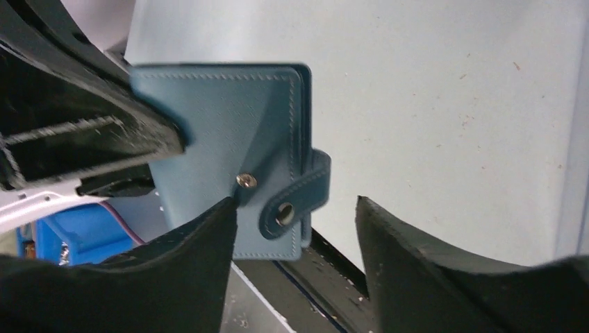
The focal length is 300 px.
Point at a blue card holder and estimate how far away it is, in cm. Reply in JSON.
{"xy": [238, 105], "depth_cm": 12.4}
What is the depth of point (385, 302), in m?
0.100
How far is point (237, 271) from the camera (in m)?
0.443
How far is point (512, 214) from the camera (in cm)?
24.8
